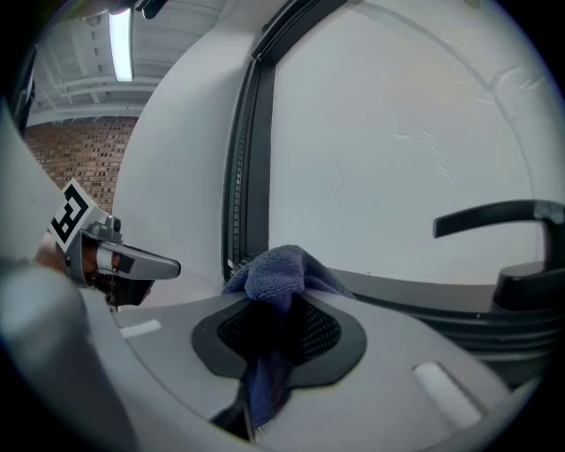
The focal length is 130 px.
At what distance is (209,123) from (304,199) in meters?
0.368

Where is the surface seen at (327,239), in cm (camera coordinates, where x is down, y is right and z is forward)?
(2.3, 6.4, 18.1)

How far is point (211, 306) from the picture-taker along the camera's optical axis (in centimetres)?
6.4

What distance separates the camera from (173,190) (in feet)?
0.868

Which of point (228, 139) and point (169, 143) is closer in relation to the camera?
point (169, 143)

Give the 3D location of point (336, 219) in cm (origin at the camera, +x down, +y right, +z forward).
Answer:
(-0.5, 7.3, 17.2)

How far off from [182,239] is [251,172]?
230 mm

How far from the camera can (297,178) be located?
0.239 meters

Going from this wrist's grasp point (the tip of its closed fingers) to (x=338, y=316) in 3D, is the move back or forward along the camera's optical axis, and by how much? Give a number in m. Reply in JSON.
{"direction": "back", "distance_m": 0.051}

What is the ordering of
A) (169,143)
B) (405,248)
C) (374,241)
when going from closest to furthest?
(405,248)
(374,241)
(169,143)

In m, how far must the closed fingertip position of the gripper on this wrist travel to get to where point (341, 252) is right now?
0.102

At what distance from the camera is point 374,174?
0.131m

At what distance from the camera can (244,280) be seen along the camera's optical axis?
92 mm

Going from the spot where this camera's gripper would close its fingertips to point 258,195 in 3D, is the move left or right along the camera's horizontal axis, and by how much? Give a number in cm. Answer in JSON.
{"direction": "left", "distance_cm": 4.8}

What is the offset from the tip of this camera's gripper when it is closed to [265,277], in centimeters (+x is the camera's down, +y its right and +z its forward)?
(-1.8, -0.4, -2.4)

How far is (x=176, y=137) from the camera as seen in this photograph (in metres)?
0.257

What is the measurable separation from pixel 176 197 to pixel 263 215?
0.220m

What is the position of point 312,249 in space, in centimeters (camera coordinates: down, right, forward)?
(4.1, 4.6, 20.4)

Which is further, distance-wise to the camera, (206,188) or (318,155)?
(206,188)

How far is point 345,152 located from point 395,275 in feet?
0.536

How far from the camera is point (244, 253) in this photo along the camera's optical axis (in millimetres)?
272

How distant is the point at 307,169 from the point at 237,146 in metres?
0.185

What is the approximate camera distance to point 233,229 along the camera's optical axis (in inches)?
10.30

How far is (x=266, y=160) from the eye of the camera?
0.314 m

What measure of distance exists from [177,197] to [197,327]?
331 mm

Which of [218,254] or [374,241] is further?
[218,254]

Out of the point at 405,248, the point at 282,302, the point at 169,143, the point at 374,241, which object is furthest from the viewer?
the point at 169,143
